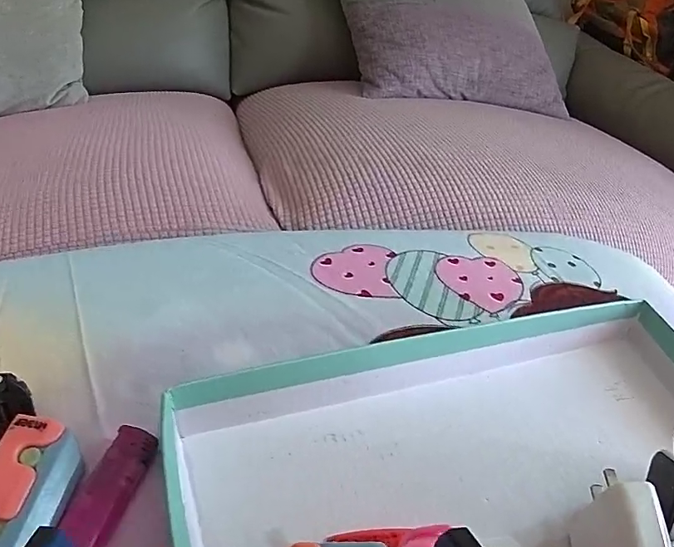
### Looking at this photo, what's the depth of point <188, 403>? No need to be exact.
~19 cm

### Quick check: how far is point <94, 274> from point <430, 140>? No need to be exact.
~41 cm

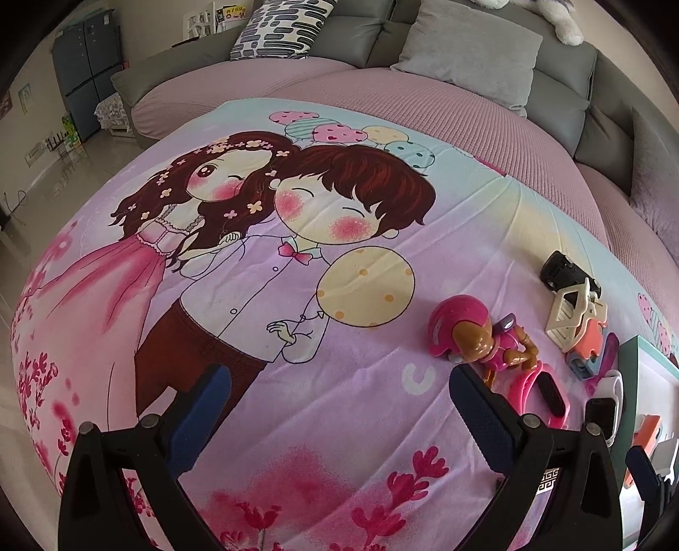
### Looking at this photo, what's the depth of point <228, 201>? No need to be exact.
~20 cm

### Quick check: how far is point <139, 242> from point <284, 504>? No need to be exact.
~23 cm

